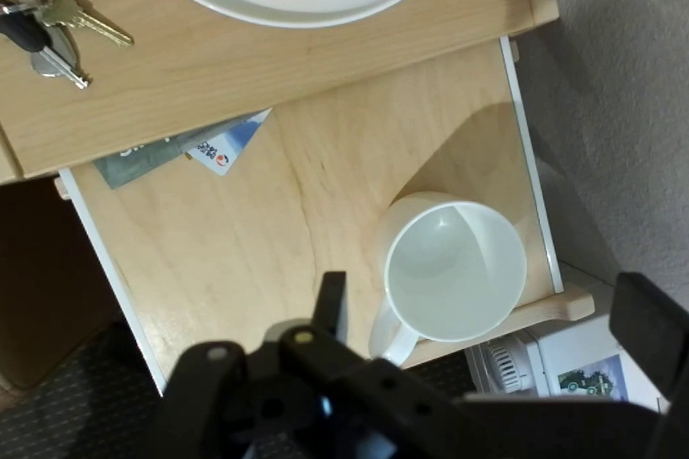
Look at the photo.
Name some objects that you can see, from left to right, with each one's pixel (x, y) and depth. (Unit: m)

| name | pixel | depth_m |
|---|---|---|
| grey-green packet | [121, 168] | 0.347 |
| white mug | [453, 269] | 0.394 |

